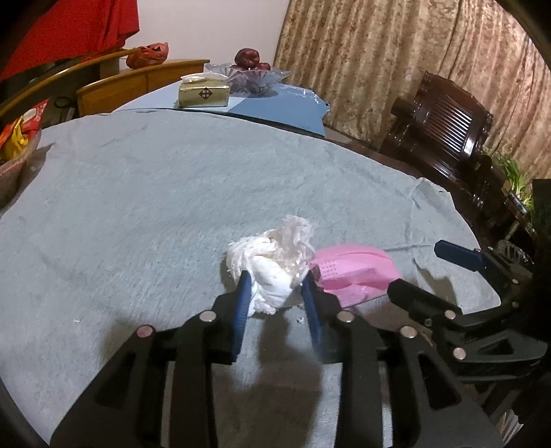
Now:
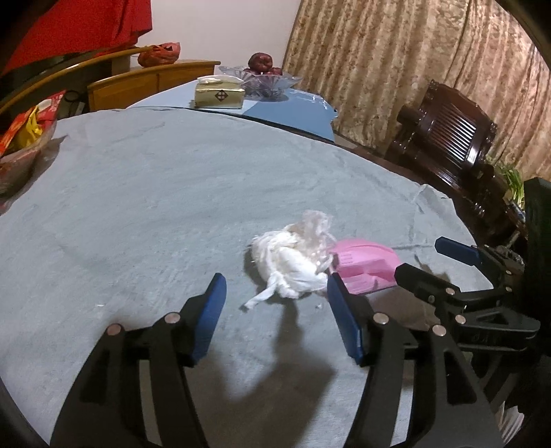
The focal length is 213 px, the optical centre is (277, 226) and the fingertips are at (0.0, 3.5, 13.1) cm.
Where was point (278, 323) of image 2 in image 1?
[256, 340]
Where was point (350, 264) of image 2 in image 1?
[335, 276]
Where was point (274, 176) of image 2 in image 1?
[257, 176]
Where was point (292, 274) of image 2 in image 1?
[266, 288]
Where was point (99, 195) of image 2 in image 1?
[81, 205]
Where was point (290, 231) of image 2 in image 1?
[269, 237]
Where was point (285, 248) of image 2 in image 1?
[259, 258]
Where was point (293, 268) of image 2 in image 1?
[267, 281]
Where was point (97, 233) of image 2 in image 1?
[77, 244]
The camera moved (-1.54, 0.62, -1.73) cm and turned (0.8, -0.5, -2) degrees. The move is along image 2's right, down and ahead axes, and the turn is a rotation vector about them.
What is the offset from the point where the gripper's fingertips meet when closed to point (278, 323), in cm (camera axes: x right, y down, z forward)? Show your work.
In image 1: (256, 340)
Lens distortion: too large to triangulate
Estimated depth ≈ 13.8 cm
Right of the camera ≈ 0.1 cm
Down from the camera ≈ 6.8 cm
From the fingertips = (right, down, depth) - fingertips = (0.1, 6.8, 13.8) - (0.0, 3.5, 13.1) = (0.1, 3.3, 0.7) cm
Between the fingers? no
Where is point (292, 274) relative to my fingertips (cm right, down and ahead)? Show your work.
In image 1: (266, 288)
Lens distortion: small
Corrected for the turn = (266, 288) rotated by (-0.8, 0.5, 2) degrees = (266, 291)
Disparity in x = 266 - 292 = -26 px
Pixels from centre = 266 - 277 = -11 px
Depth = (focal length * move right - pixels from centre * move ahead) / disparity = (213 * (-1.54) - (-11) * (-1.73)) / (-26) = (-328.02 - 19.03) / (-26) = -347.05 / (-26) = 13.3 cm
Right of the camera = (x - centre x) * depth / focal length = (292 - 277) * 13.3 / 213 = 0.9 cm
Down from the camera = (y - centre y) * depth / focal length = (274 - 226) * 13.3 / 213 = 3.0 cm
From the fingertips = (right, down, depth) - fingertips = (0.9, 3.0, 13.3) - (0.0, 3.5, 13.1) = (0.9, -0.5, 0.2) cm
Between the fingers? yes
